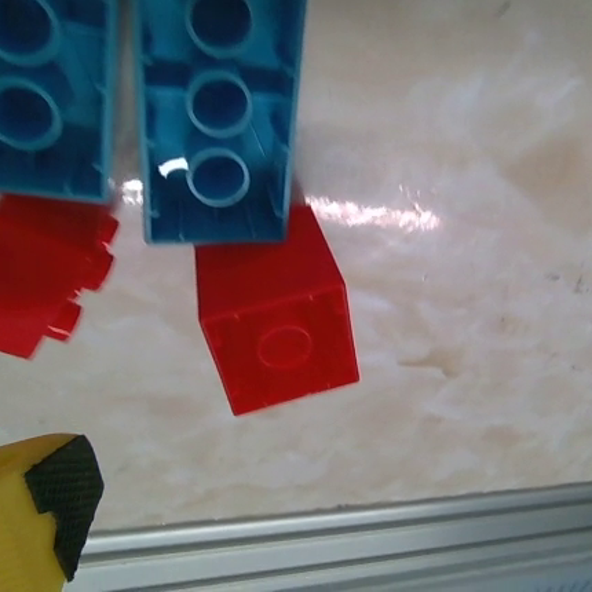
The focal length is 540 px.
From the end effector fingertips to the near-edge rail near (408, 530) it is 0.178 m.
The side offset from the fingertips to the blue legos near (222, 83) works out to 0.028 m to the left.
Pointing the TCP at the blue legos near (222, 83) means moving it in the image up.
